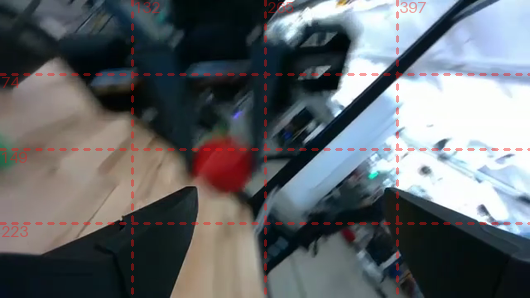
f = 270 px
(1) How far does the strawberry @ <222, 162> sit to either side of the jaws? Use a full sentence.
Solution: The sideways correction needed to align the end effector with the strawberry @ <222, 162> is 0.031 meters to the left.
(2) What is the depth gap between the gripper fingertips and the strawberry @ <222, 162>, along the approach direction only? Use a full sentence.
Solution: Ignoring sideways offset, the strawberry @ <222, 162> is ahead of the fingertips along the approach axis by 0.018 meters.
